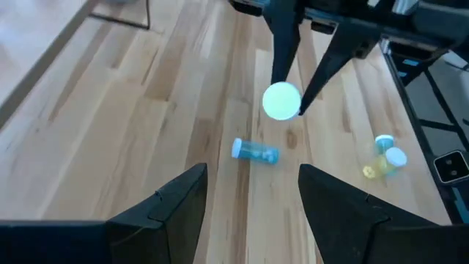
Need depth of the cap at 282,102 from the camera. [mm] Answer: I'd estimate 173 mm.
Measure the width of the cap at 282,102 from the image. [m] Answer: That'd be about 0.027 m.
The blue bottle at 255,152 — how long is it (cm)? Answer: Maybe 6.9 cm.
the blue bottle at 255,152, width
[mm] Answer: Best guess: 25 mm.
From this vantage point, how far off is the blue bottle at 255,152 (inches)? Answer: Roughly 13.0 in from the viewpoint.
